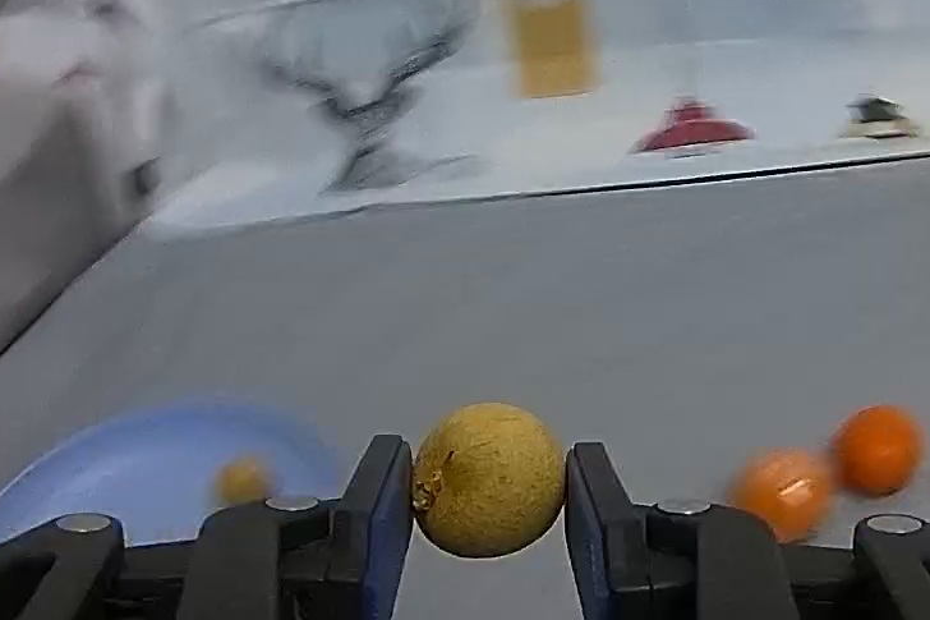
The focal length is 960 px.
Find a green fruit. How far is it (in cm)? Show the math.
Location: (489, 464)
Endpoints: (487, 403), (487, 556)
Size in the image = 556 − 403 = 153 px
Actual size ≈ 2.2 cm
Distance from the camera = focal length × actual size / size in the image = 960 × 2.2 / 153 = 13.8 cm
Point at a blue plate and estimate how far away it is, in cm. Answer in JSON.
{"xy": [142, 469], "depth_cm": 44.9}
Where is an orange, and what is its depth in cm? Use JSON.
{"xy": [788, 487], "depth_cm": 34.2}
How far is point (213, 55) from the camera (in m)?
0.756
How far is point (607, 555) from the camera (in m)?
0.102
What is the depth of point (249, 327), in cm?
57.1
